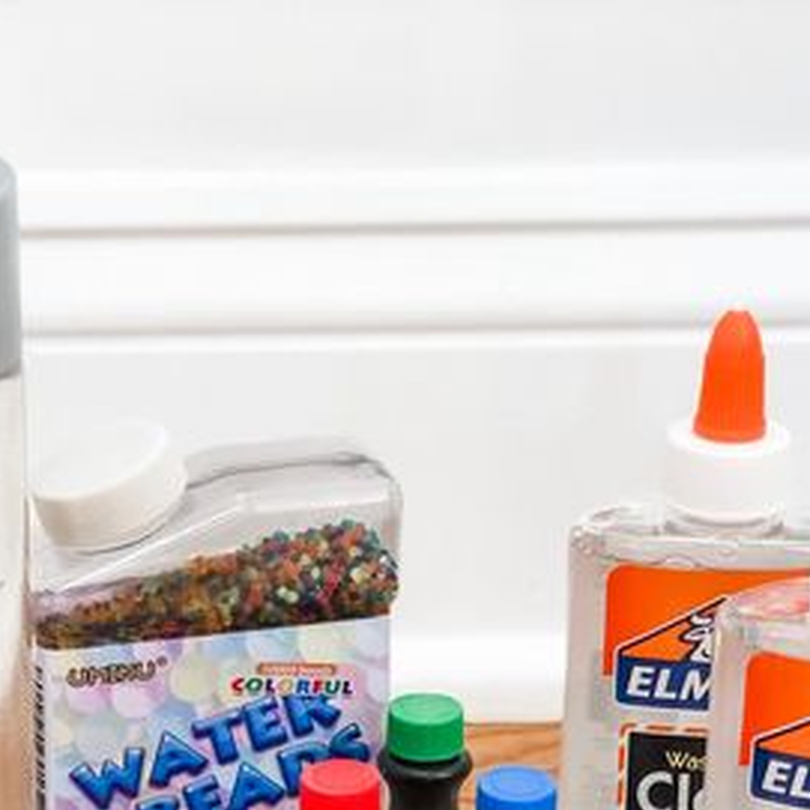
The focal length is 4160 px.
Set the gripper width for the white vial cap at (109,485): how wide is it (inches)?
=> My estimate is 1.3in.
